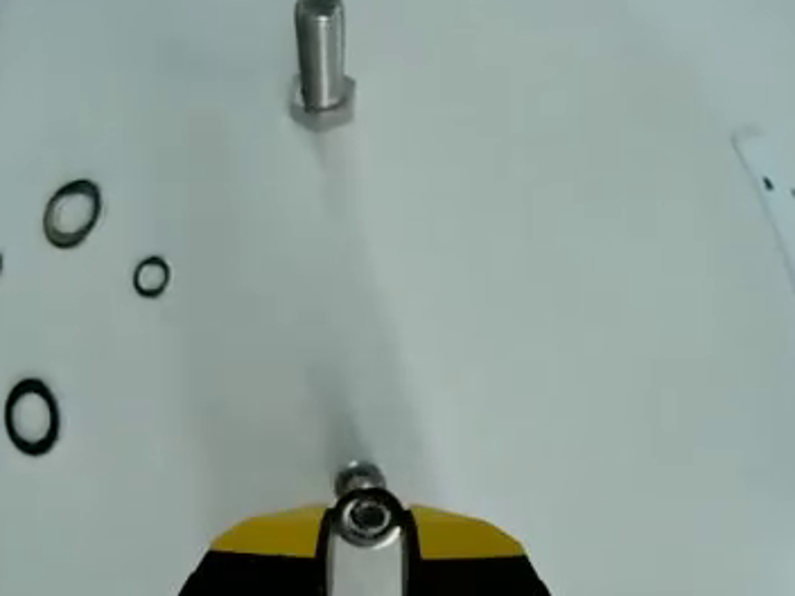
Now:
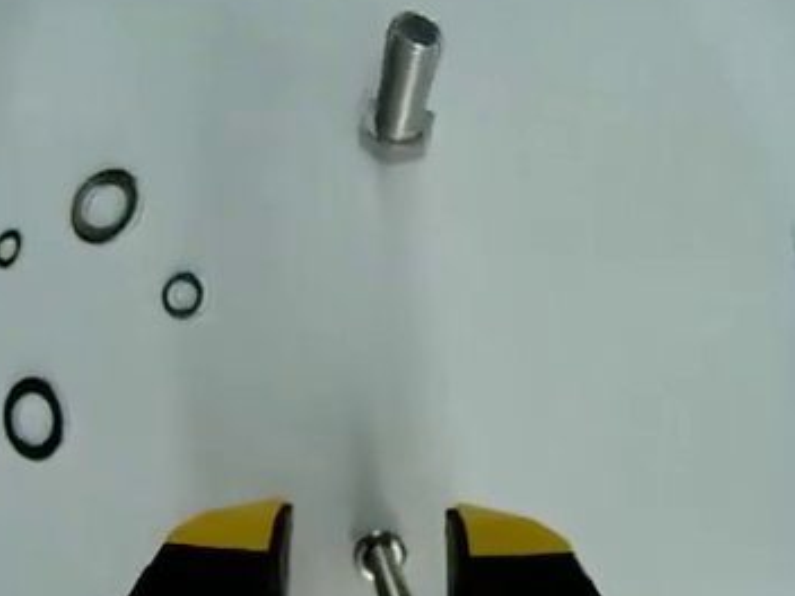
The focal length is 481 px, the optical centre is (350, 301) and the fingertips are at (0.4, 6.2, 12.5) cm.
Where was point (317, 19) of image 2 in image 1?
[240, 16]
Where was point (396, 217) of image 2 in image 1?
[333, 178]
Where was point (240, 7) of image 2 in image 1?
[169, 19]
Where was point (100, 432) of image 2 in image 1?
[94, 419]
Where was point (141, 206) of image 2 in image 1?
[105, 207]
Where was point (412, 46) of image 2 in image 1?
[317, 19]
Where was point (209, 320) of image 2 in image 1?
[177, 296]
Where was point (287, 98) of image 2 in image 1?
[222, 91]
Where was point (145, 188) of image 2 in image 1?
[106, 191]
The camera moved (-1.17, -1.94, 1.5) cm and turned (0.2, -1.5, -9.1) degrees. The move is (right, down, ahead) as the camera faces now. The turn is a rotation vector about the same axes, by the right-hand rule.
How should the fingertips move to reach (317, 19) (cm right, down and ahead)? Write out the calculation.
Match in image 1: (240, 16)
Lens distortion: too large to triangulate
Depth ≈ 21.5 cm
Right of the camera ≈ -1.7 cm
Down from the camera ≈ -14.4 cm
Offset = (right, down, depth) - fingertips = (-1.7, -14.4, 21.5) - (0.4, 6.2, 12.5) = (-2.1, -20.6, 9.0) cm
Between the fingers? no
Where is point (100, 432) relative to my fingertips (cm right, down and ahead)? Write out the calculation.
Match in image 1: (94, 419)
Lens distortion: too large to triangulate
Depth ≈ 16.6 cm
Right of the camera ≈ -9.8 cm
Down from the camera ≈ 5.1 cm
Offset = (right, down, depth) - fingertips = (-9.8, 5.1, 16.6) - (0.4, 6.2, 12.5) = (-10.2, -1.1, 4.1) cm
Between the fingers? no
